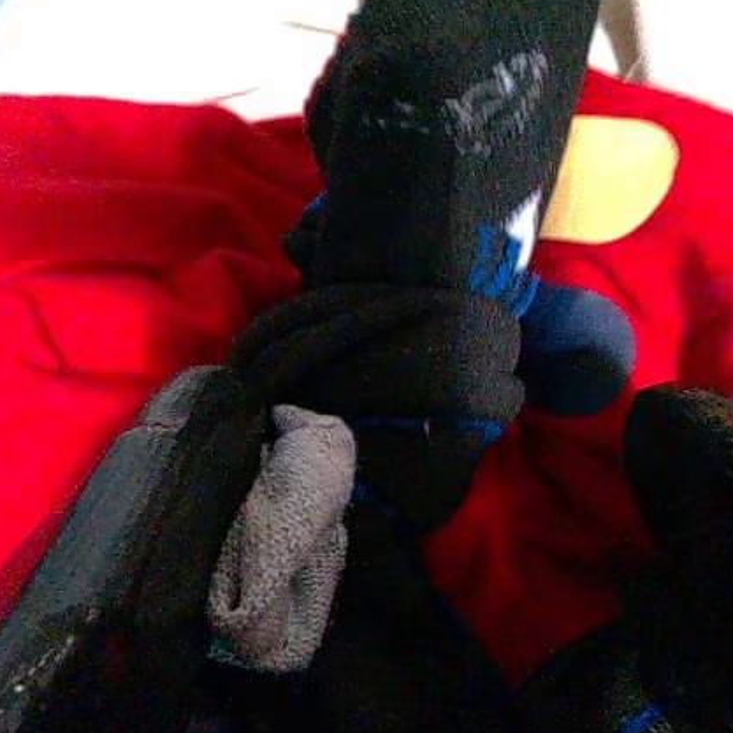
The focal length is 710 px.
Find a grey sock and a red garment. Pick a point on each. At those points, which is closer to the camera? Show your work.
Grey sock: at (285, 529), depth ~ 8.4 cm
Red garment: at (20, 292), depth ~ 11.7 cm
Comparison: 8.4 < 11.7
Closer: grey sock
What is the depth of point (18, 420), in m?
0.106
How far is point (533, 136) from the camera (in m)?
0.110
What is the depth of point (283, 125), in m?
0.178
